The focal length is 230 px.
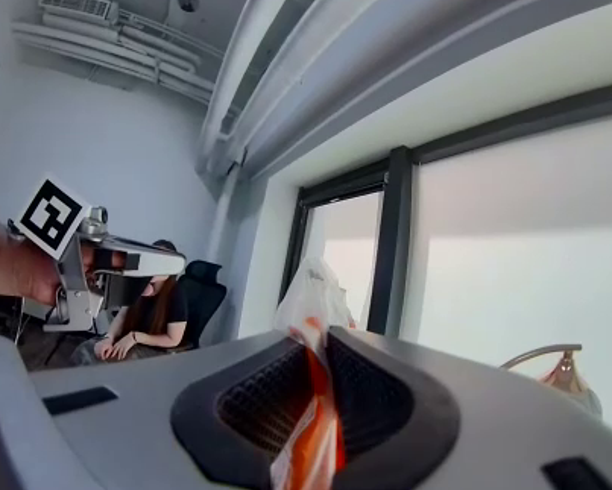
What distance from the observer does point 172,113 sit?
2141 mm

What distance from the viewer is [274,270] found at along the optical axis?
1.66 meters

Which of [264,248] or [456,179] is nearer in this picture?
[456,179]

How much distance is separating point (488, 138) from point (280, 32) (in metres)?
2.18

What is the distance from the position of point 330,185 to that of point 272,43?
1781 mm

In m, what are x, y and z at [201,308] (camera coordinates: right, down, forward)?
(-0.786, 0.487, 1.652)

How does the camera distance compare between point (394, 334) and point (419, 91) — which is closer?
point (419, 91)

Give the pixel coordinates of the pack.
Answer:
[299, 437]

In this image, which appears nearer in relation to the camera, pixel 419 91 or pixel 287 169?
pixel 419 91

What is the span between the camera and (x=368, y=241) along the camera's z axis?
1100mm

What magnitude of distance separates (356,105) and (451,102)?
0.41m

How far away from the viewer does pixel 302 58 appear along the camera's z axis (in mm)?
713

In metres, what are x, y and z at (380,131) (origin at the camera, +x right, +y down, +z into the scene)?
(0.296, -0.455, 0.816)

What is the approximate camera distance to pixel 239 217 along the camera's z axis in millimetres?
2232

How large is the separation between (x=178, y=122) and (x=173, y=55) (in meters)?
0.72

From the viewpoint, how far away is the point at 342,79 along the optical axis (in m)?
0.85

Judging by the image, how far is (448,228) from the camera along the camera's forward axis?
0.77 metres

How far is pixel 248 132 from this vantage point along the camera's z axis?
1344mm
